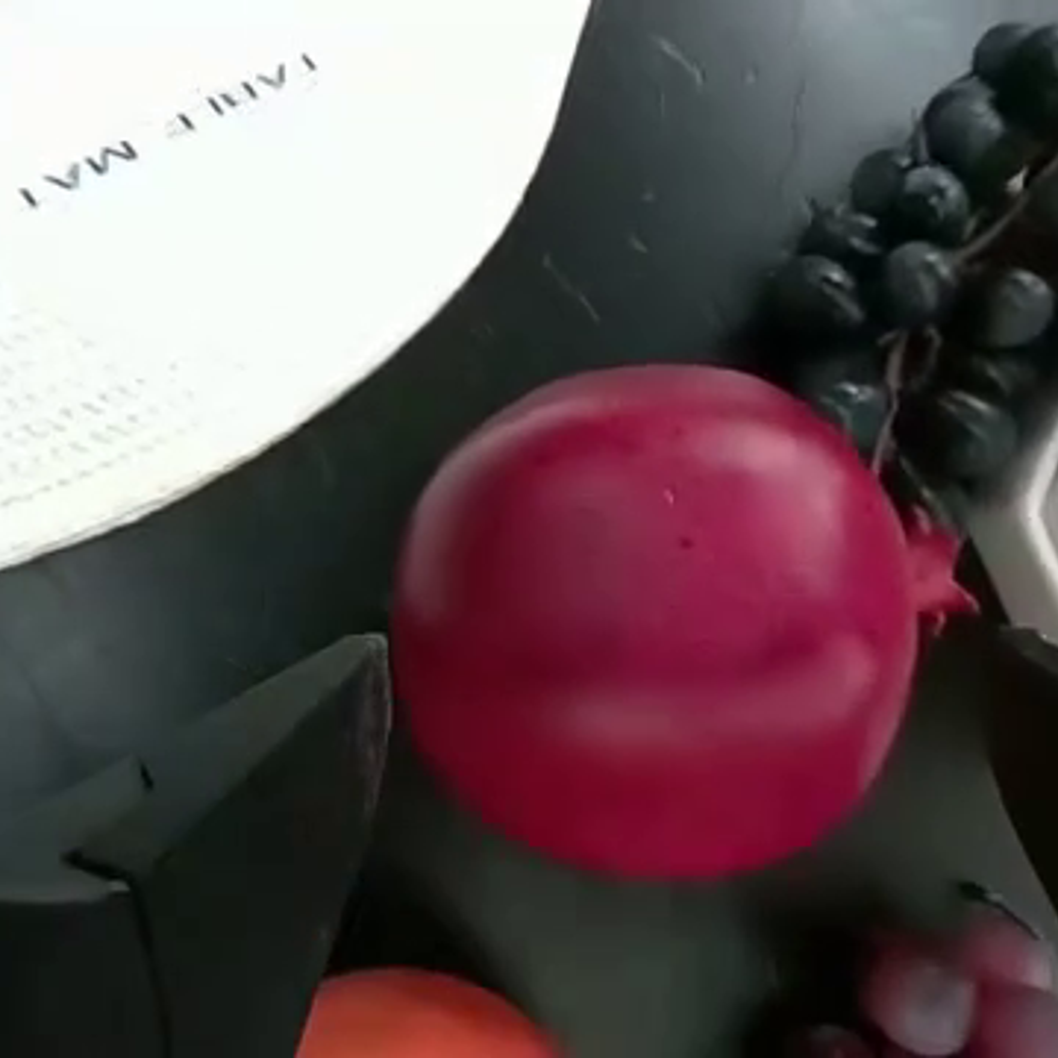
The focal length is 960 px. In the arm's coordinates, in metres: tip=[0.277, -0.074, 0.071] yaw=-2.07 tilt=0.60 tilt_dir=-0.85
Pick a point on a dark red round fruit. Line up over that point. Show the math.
Dark red round fruit: at (653, 615)
Where the gripper would land: (710, 683)
Gap right in the image ≈ -0.006 m
Gap up in the image ≈ 0.007 m
Image right, in the arm's axes = (cos(yaw), sin(yaw)) = (cos(-2.07), sin(-2.07)) = (-0.479, -0.878)
Image up, in the arm's axes = (-sin(yaw), cos(yaw)) = (0.878, -0.479)
Move = gap right × image right + gap up × image up = -0.006 × (-0.479, -0.878) + 0.007 × (0.878, -0.479) = (0.009, 0.002) m
New position = tip + move = (0.277, -0.074) + (0.009, 0.002) = (0.286, -0.072) m
Distance to move = √(0.009² + 0.002²) = 0.009 m
Already lined up (within 0.02 m)? 0.009 < 0.02, so yes
